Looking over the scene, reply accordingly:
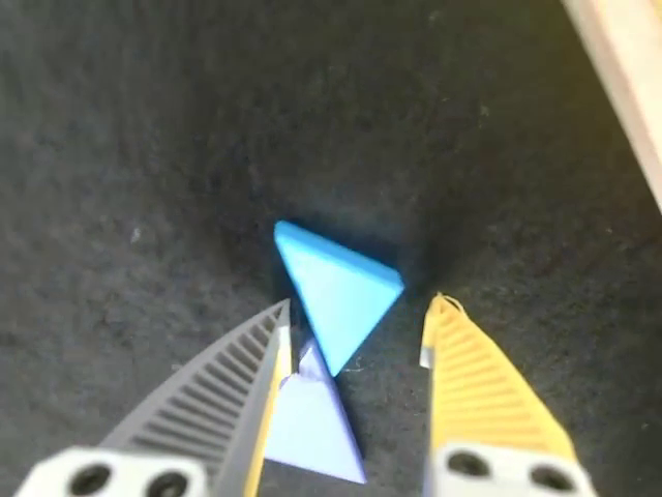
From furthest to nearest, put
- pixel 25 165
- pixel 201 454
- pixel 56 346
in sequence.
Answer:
pixel 56 346, pixel 25 165, pixel 201 454

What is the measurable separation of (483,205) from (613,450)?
0.12 m

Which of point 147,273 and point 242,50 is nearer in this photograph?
point 242,50

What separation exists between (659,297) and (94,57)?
5.95 inches

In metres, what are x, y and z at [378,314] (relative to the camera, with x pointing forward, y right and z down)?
(0.112, 0.014, 0.017)

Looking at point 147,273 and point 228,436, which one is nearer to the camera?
point 228,436

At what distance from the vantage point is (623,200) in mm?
114

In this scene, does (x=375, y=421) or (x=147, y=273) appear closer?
(x=147, y=273)

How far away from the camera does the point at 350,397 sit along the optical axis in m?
0.14

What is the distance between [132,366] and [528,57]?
0.12 m

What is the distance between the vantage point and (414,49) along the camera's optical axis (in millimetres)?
93

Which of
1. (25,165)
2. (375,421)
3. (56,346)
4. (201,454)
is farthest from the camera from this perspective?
(375,421)

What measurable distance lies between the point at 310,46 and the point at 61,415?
0.12 m

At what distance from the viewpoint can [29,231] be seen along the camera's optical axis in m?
0.10

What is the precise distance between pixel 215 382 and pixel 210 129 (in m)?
0.05

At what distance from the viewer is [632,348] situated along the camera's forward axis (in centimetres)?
14.0

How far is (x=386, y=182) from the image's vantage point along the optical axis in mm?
106

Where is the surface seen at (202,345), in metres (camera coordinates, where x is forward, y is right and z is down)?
(0.124, -0.031, 0.027)

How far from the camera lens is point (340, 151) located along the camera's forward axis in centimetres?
10.2

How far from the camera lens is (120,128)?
0.10m

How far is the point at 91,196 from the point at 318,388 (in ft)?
0.24

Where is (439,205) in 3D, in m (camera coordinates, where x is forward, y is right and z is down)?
(0.110, 0.028, -0.009)

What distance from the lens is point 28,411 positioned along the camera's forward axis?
5.15 inches
